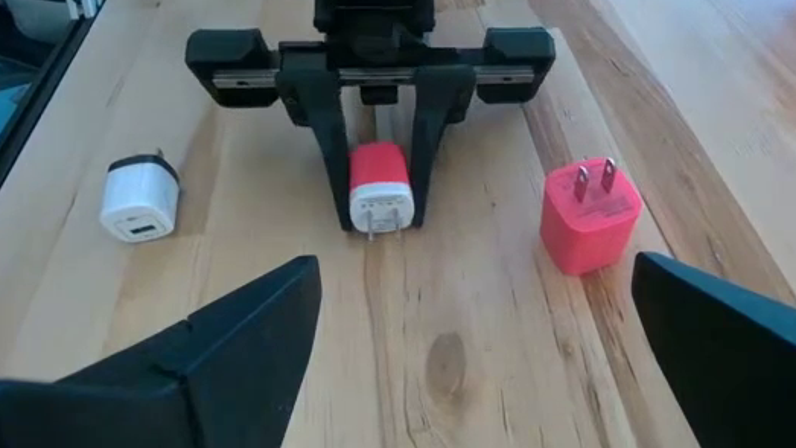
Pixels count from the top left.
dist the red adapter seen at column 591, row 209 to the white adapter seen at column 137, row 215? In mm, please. 216
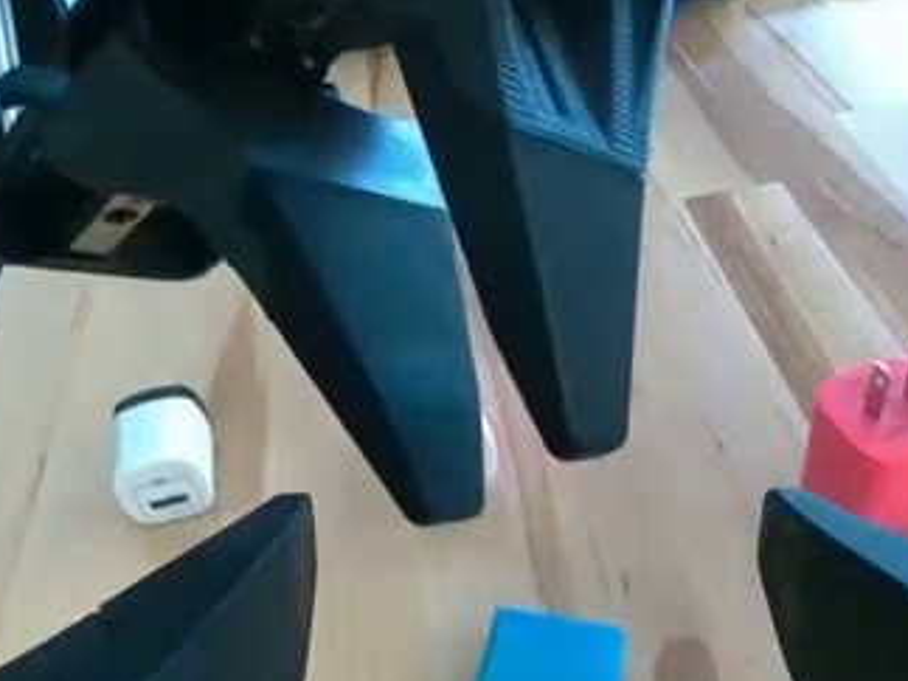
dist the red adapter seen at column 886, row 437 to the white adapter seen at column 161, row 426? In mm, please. 217
